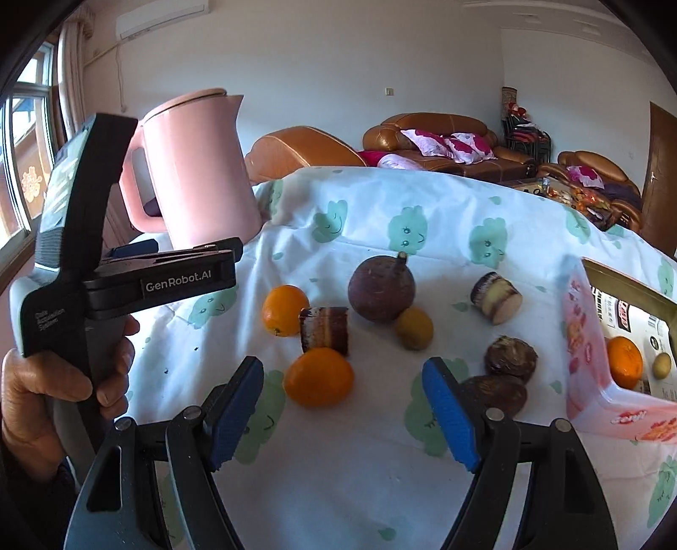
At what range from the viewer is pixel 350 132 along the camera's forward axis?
221.4cm

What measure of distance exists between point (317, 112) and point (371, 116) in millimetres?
595

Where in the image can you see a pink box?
(593,381)

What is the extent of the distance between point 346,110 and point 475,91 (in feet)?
7.133

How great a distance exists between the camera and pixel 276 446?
0.126 meters

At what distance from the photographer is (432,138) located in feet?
6.443

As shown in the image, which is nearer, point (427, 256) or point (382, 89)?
point (427, 256)

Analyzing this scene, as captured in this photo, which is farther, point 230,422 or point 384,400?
point 384,400

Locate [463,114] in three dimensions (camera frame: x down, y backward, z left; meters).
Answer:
(-2.390, -2.608, -1.646)

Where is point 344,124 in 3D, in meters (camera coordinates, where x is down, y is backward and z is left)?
(-1.616, -2.145, -0.029)

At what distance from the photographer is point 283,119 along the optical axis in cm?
186.3

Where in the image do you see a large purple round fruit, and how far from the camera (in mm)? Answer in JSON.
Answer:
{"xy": [381, 290], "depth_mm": 172}

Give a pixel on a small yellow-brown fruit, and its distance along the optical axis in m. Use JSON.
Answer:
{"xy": [415, 329], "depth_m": 0.166}

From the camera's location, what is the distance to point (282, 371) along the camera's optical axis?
166 mm

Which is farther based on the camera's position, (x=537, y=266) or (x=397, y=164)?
(x=397, y=164)

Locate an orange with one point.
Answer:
(624, 362)

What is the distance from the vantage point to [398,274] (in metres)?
0.171

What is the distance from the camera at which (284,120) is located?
187.3 cm

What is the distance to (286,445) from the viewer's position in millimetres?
127

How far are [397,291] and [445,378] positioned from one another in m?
0.088

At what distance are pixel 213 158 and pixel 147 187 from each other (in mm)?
2103

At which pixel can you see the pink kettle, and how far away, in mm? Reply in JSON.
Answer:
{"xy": [199, 169], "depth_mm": 249}
